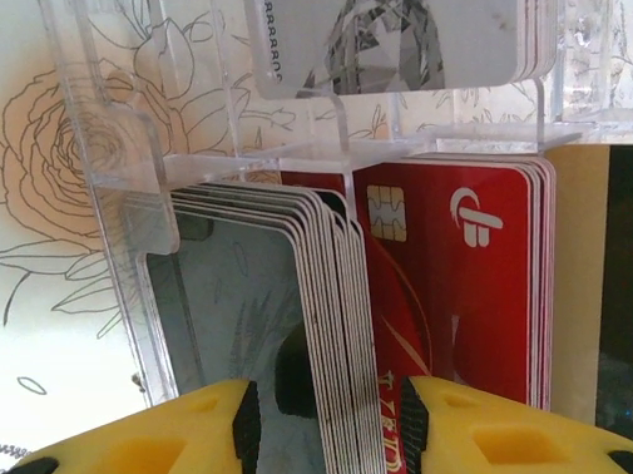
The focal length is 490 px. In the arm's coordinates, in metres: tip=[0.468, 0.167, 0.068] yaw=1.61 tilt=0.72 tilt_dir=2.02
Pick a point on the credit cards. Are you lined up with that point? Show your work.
Credit cards: pixel (334, 277)
Going straight down, the gripper lands at: (330, 400)
Gap right in the image ≈ -0.003 m
Gap up in the image ≈ 0.026 m
Image right, in the arm's axes = (cos(yaw), sin(yaw)) = (cos(1.61), sin(1.61)) = (-0.039, 0.999)
Image up, in the arm's axes = (-sin(yaw), cos(yaw)) = (-0.999, -0.039)
Move = gap right × image right + gap up × image up = -0.003 × (-0.039, 0.999) + 0.026 × (-0.999, -0.039) = (-0.026, -0.004) m
Target = tip + move = (0.468, 0.167) + (-0.026, -0.004) = (0.442, 0.163) m
Distance to move = √((-0.026)² + (-0.004)²) = 0.026 m
Lined up (within 0.02 m)? 0.026 ≥ 0.02, so no
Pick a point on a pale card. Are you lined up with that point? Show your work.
Pale card: pixel (384, 1)
Going straight down, the gripper lands at: (330, 400)
Gap right in the image ≈ 0.006 m
Gap up in the image ≈ 0.072 m
Image right, in the arm's axes = (cos(yaw), sin(yaw)) = (cos(1.61), sin(1.61)) = (-0.039, 0.999)
Image up, in the arm's axes = (-sin(yaw), cos(yaw)) = (-0.999, -0.039)
Move = gap right × image right + gap up × image up = 0.006 × (-0.039, 0.999) + 0.072 × (-0.999, -0.039) = (-0.072, 0.003) m
Target = tip + move = (0.468, 0.167) + (-0.072, 0.003) = (0.396, 0.170) m
Distance to move = √((-0.072)² + 0.003²) = 0.072 m
Lined up (within 0.02 m)? 0.072 ≥ 0.02, so no
